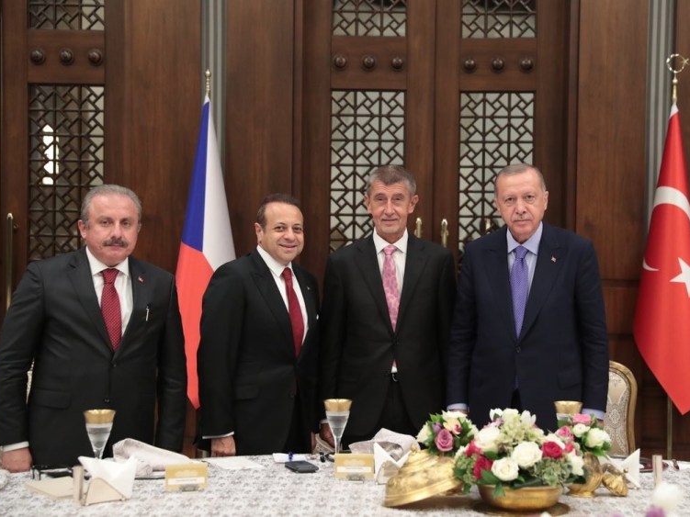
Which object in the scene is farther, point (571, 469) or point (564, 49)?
point (564, 49)

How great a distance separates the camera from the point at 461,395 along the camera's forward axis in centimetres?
335

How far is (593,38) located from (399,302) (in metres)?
1.98

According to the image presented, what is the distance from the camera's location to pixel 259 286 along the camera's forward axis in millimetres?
3406

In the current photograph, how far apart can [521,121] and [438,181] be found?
0.56 metres

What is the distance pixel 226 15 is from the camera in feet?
15.1

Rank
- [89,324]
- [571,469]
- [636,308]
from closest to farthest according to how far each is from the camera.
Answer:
1. [571,469]
2. [89,324]
3. [636,308]

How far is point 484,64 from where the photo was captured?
4782 millimetres

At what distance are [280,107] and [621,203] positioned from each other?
1.81m

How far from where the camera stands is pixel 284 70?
4.60m

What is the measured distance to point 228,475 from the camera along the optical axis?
7.79 feet

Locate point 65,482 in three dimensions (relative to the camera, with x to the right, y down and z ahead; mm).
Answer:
(-689, 553, 2197)

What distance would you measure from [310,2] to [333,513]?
338 cm

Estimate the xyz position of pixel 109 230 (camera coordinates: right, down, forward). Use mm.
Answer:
(-787, -92, 2980)

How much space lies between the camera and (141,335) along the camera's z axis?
9.86 ft

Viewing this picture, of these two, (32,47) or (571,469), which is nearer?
(571,469)

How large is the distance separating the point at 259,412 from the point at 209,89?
190 centimetres

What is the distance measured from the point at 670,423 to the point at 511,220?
1807 mm

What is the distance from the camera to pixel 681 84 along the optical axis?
4.53 metres

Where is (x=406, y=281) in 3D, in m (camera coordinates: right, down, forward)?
(0.24, 0.09, 3.50)

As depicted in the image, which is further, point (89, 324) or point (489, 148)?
point (489, 148)

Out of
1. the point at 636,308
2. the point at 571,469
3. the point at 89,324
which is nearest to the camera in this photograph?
the point at 571,469

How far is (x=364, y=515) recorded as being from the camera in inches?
77.6
